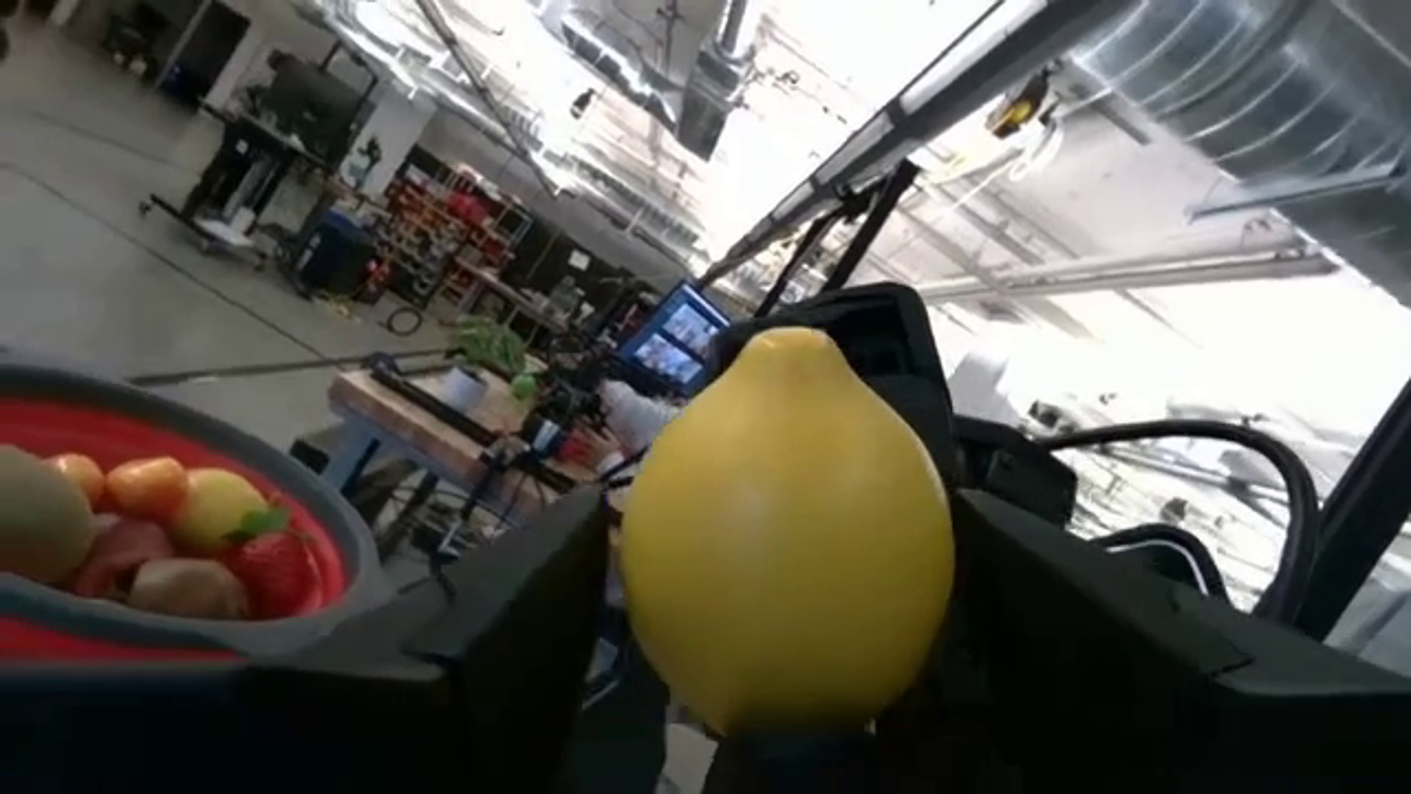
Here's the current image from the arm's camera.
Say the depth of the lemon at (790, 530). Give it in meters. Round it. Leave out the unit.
0.08
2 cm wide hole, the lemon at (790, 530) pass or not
no
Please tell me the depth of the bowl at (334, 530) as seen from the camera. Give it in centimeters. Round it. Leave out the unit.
39
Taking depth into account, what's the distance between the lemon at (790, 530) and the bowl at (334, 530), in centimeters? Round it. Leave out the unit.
38
